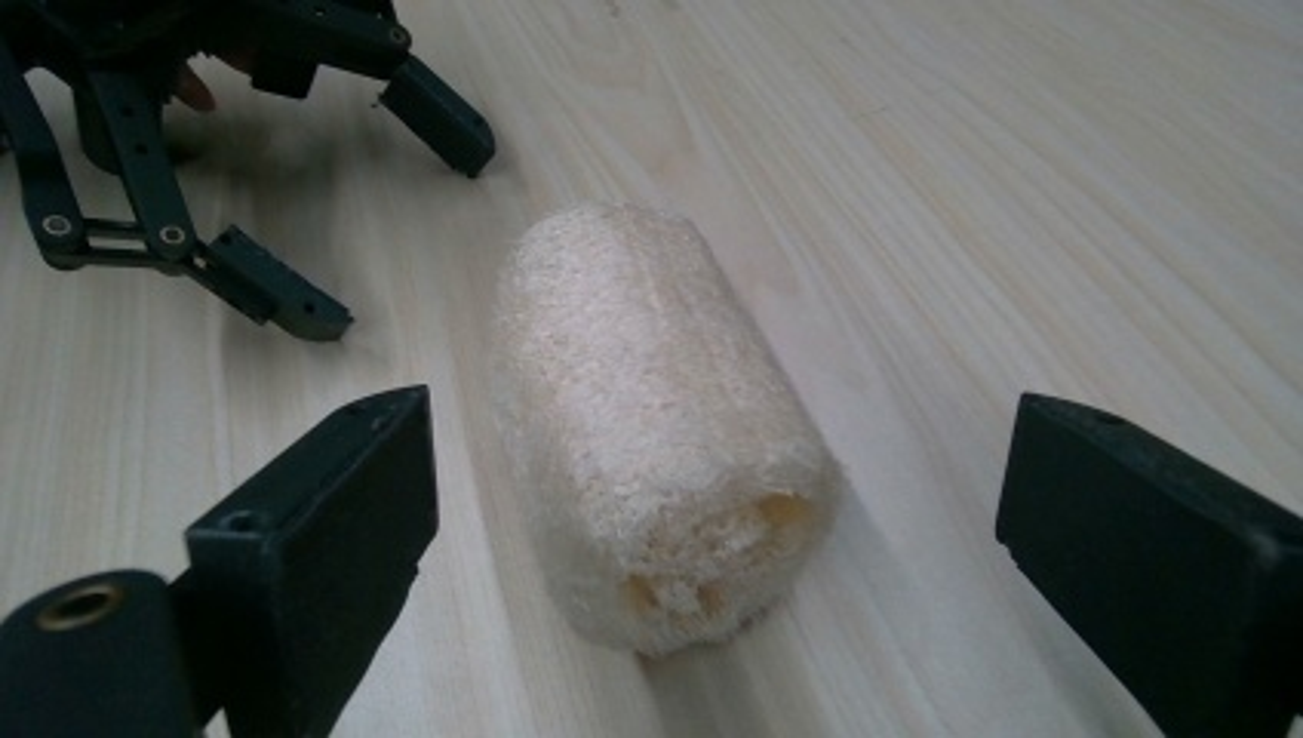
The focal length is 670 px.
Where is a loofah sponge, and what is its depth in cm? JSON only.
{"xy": [680, 475], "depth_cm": 11.3}
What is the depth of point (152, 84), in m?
0.183
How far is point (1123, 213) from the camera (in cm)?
22.2
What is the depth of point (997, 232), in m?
0.221
